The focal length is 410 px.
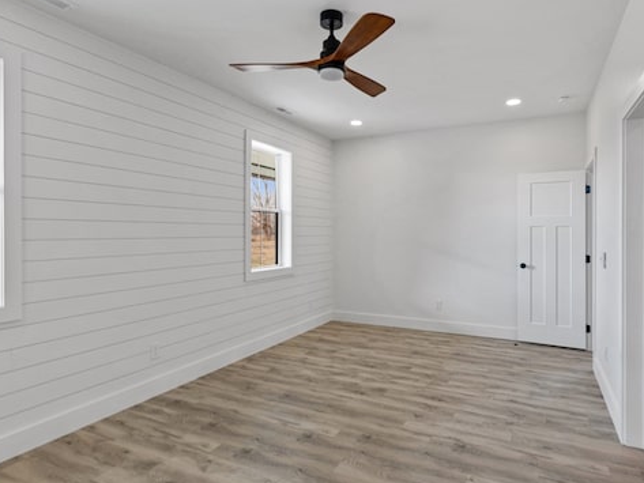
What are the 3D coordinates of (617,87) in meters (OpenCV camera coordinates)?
(2.03, -1.06, 2.65)

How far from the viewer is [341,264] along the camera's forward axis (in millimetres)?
6287

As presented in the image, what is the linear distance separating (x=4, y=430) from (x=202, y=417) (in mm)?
1144

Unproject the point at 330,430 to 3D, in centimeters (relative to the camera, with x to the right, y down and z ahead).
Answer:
(6, 130, 284)

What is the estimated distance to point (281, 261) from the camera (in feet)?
17.6

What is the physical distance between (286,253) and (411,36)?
3.13m

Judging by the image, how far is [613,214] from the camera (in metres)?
2.79

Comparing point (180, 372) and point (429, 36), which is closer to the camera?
point (429, 36)

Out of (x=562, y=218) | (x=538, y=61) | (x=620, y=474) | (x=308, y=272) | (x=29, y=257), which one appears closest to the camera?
(x=620, y=474)

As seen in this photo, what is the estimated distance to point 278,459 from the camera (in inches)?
99.0

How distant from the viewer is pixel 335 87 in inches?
158

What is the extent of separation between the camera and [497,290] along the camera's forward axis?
5.15m

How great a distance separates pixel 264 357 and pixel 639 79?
13.1ft

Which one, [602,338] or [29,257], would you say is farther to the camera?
[602,338]

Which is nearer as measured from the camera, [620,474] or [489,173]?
[620,474]

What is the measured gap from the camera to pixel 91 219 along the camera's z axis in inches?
121

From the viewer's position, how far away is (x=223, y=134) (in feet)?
13.9

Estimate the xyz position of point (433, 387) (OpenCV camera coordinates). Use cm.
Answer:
(99, 128, 356)

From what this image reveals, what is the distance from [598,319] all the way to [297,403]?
275 cm

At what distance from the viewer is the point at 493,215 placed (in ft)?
16.9

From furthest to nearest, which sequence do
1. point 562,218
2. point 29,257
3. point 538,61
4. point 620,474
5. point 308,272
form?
point 308,272 → point 562,218 → point 538,61 → point 29,257 → point 620,474

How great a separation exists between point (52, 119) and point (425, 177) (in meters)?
4.26

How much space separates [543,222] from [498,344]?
62.2 inches
